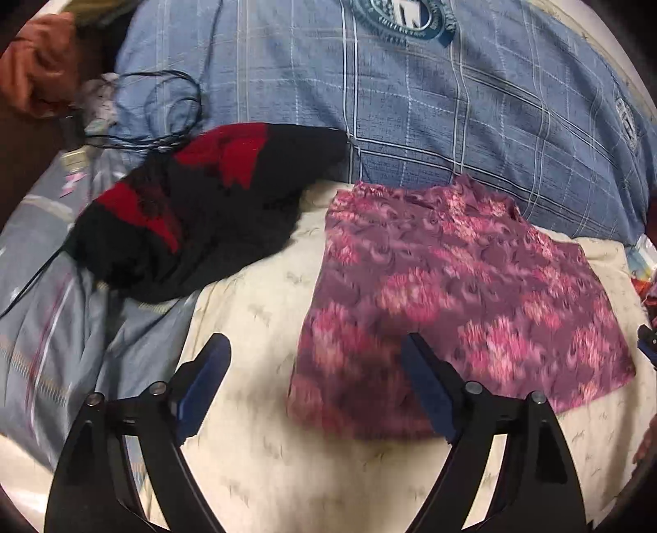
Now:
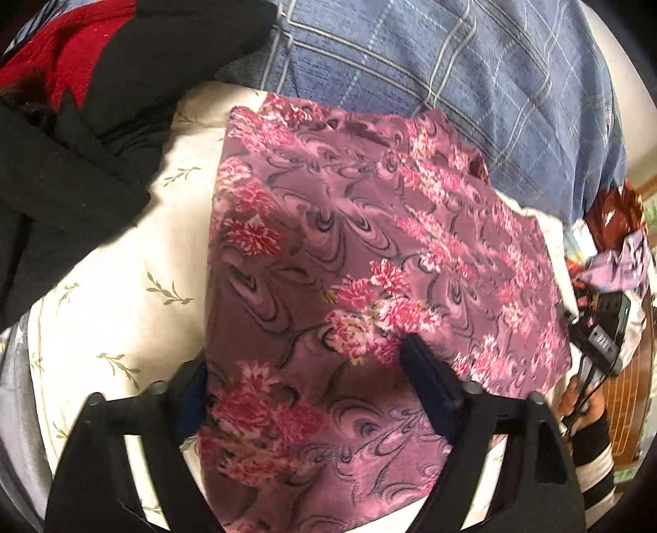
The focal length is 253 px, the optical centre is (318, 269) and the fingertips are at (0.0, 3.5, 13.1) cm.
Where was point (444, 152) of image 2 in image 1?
[473, 204]
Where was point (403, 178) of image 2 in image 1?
[442, 228]
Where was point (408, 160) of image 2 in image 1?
[446, 216]
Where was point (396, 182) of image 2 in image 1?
[436, 230]
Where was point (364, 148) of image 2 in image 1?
[415, 211]
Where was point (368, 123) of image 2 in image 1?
[417, 195]
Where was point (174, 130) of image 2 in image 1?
[301, 209]
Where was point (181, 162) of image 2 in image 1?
[306, 225]
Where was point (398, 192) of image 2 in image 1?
[437, 235]
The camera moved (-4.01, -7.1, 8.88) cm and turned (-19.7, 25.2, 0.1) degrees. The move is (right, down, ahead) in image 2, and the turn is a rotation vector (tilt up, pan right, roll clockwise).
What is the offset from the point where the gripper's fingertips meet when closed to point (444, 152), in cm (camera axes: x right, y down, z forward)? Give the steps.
Match in image 1: (473, 204)
Lens distortion: too large to triangulate
Estimated depth ≈ 20.3 cm
Right of the camera ≈ 12.2 cm
Down from the camera ≈ -11.4 cm
From the fingertips = (right, down, depth) - fingertips = (12.2, -11.4, 20.3) - (0.0, 3.5, 13.1) = (12.2, -14.9, 7.2) cm
Between the fingers? no
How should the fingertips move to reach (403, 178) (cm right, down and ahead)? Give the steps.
Match in image 1: (442, 228)
Lens distortion: too large to triangulate
Estimated depth ≈ 18.8 cm
Right of the camera ≈ 6.9 cm
Down from the camera ≈ -7.4 cm
From the fingertips = (right, down, depth) - fingertips = (6.9, -7.4, 18.8) - (0.0, 3.5, 13.1) = (6.9, -10.9, 5.7) cm
Between the fingers? no
